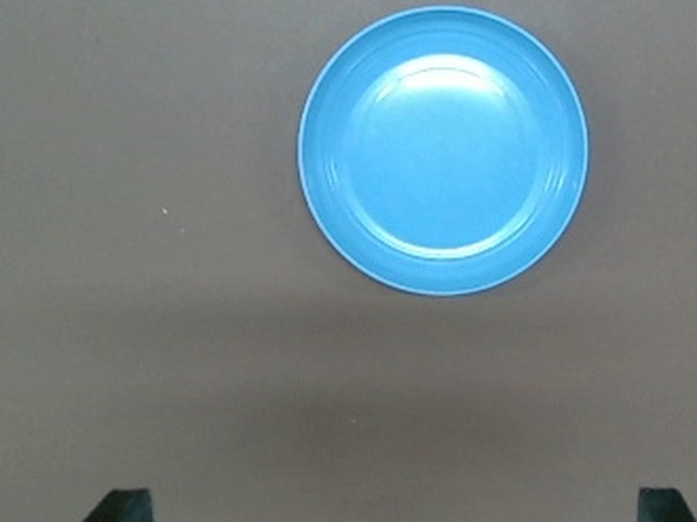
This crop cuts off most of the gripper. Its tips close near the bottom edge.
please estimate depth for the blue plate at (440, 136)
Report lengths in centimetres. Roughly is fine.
57

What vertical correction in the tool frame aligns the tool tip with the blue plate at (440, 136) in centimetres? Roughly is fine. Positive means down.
-7

